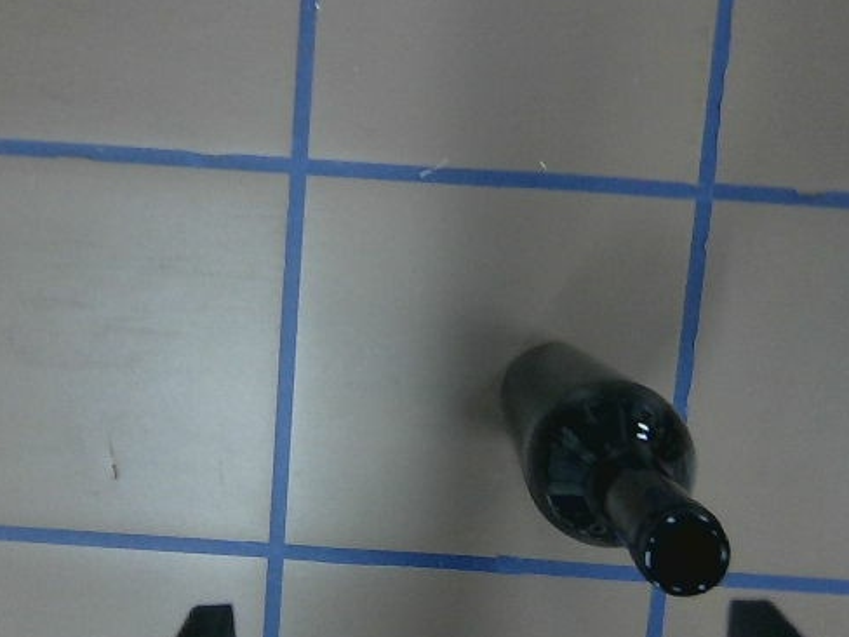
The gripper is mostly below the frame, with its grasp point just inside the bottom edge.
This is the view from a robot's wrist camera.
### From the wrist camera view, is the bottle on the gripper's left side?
No

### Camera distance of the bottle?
It's roughly 31.8 centimetres from the lens.

